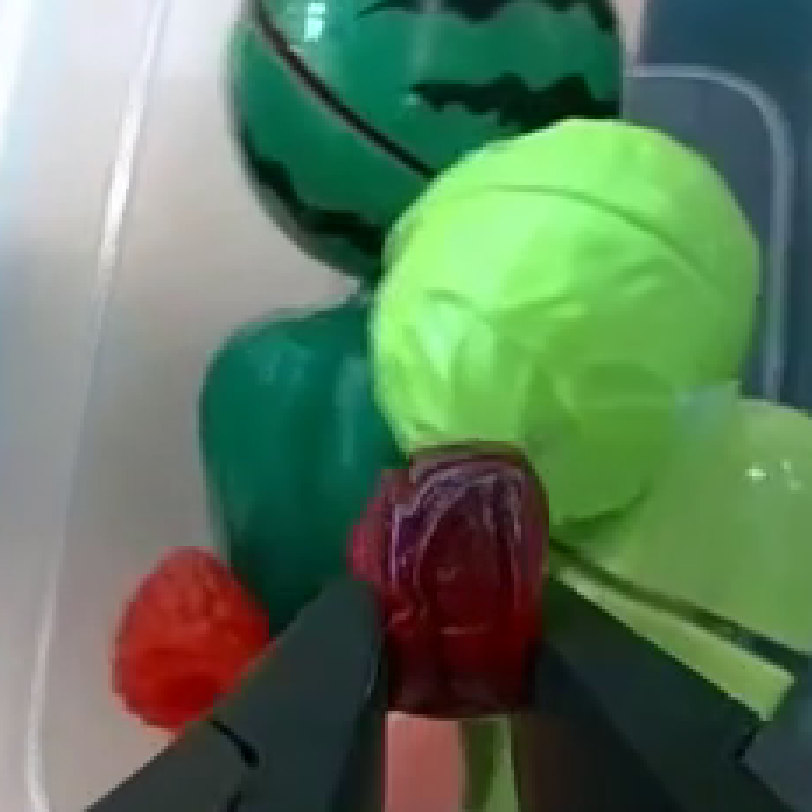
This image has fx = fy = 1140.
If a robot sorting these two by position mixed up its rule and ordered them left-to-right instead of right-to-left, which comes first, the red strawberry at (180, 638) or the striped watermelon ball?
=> the red strawberry
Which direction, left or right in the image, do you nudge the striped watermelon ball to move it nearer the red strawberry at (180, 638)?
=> left
